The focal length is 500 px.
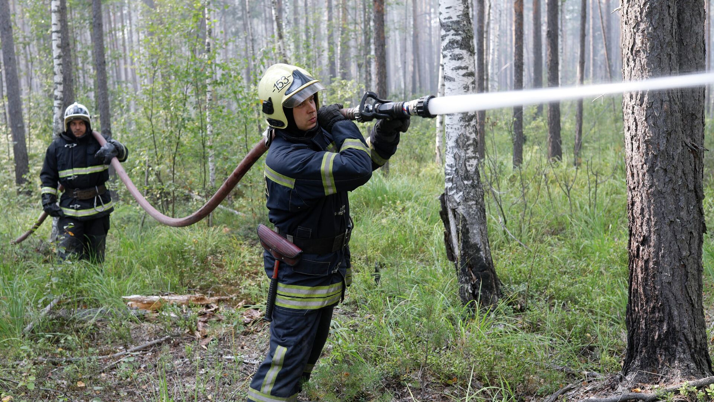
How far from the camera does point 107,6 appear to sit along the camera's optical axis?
22.0 metres

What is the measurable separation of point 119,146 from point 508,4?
6439cm

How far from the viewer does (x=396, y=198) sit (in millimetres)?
7391

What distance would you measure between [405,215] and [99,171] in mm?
3776

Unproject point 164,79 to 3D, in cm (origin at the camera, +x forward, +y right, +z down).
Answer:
(833, -324, -204)

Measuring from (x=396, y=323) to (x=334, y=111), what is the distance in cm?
201

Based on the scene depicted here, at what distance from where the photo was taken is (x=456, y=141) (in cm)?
423

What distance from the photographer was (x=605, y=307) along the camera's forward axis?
4.09 m

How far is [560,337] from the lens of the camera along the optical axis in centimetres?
387

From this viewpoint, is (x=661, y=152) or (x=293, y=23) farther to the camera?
(x=293, y=23)

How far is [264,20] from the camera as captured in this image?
4522cm

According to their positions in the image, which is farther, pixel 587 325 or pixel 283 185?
pixel 587 325

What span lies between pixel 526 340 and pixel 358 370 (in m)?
1.29

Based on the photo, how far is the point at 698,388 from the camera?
8.90 feet

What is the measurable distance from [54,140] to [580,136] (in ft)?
33.0

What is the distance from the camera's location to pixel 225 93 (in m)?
8.20

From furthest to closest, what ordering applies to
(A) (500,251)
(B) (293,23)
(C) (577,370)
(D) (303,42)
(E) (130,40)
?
(E) (130,40), (B) (293,23), (D) (303,42), (A) (500,251), (C) (577,370)

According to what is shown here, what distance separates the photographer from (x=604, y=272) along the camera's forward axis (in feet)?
15.4

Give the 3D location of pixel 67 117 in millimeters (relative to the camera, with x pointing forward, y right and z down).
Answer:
(5637, -3291, -955)

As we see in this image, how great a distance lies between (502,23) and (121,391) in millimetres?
68275

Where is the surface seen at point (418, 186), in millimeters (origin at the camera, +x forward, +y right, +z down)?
(7922, 985, -235)

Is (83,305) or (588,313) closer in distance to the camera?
(588,313)

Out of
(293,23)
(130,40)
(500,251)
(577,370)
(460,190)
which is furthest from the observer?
(130,40)
